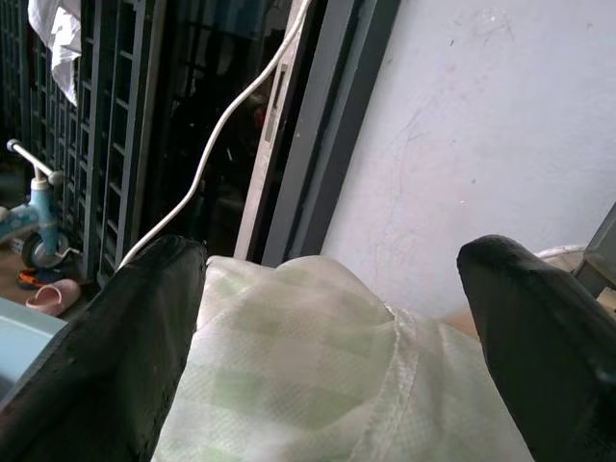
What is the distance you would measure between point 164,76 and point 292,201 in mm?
731

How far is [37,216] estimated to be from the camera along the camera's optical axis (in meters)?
1.286

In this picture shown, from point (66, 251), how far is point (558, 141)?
151.4 centimetres

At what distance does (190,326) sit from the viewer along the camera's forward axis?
9.4 cm

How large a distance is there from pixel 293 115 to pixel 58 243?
1.039 meters

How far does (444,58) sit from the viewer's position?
1.737 ft

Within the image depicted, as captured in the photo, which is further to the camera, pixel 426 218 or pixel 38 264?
pixel 38 264

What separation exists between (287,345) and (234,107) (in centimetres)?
32.6

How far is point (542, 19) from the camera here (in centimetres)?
45.5

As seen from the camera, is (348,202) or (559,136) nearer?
(559,136)

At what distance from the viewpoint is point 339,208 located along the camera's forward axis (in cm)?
65.7

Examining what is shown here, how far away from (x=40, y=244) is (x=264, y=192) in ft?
3.019

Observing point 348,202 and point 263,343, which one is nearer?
point 263,343

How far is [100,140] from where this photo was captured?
3.957 ft

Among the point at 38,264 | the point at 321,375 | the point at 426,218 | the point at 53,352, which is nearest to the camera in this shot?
the point at 53,352

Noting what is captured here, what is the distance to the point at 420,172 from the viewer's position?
556mm

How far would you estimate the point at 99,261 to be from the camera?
4.469 ft

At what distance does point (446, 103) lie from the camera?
530mm

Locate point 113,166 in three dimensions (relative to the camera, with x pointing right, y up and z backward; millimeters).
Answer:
(-625, 183, -1235)

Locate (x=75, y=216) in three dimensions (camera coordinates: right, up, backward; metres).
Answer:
(-0.844, 0.030, -1.400)

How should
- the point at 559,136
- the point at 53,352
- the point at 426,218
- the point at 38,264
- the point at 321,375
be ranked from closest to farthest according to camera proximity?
the point at 53,352 < the point at 321,375 < the point at 559,136 < the point at 426,218 < the point at 38,264

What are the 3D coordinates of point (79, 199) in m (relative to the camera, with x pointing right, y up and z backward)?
(-0.811, 0.087, -1.368)

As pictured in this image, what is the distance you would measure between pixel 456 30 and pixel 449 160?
0.560ft
